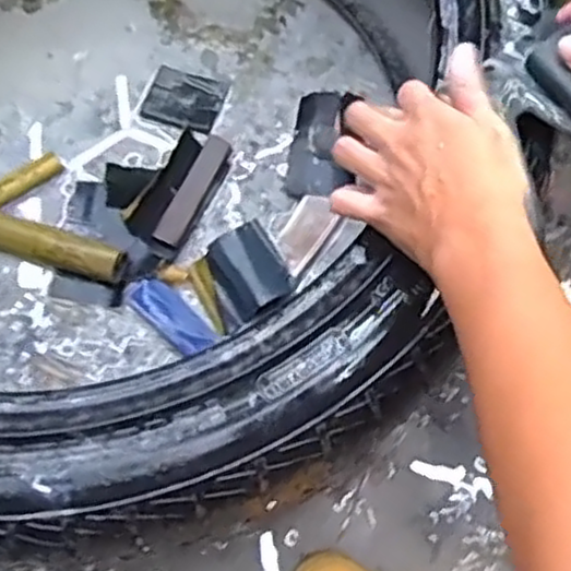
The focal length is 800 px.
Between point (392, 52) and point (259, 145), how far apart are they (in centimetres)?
15.4

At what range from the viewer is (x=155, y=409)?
44.1 centimetres

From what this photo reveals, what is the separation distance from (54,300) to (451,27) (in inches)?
16.46

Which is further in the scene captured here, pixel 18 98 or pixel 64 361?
pixel 18 98

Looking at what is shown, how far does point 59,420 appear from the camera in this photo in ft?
1.471

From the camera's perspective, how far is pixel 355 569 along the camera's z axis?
2.029ft

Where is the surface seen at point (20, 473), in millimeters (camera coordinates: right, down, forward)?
(-140, 99, 437)

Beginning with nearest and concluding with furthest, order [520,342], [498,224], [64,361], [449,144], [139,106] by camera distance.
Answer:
[520,342]
[498,224]
[449,144]
[64,361]
[139,106]

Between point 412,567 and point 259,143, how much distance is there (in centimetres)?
40.3

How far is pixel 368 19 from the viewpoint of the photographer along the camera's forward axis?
77.1 cm

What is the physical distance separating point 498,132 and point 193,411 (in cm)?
22.3

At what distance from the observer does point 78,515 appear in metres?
0.437

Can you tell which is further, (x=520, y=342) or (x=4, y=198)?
(x=4, y=198)

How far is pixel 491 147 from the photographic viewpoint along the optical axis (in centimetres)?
41.5

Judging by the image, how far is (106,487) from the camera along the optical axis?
1.433 ft

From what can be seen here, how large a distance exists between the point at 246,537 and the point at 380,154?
14.18 inches

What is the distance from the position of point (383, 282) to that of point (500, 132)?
0.107m

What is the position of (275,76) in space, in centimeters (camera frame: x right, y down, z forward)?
(-0.9, -20.6, 78.7)

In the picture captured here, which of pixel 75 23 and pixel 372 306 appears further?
pixel 75 23

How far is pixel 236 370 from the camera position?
0.452 meters

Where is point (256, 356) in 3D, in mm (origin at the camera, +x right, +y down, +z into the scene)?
(-16, 40, 456)

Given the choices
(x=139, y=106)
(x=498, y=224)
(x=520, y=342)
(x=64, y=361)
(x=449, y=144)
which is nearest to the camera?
(x=520, y=342)

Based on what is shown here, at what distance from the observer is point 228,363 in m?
0.458
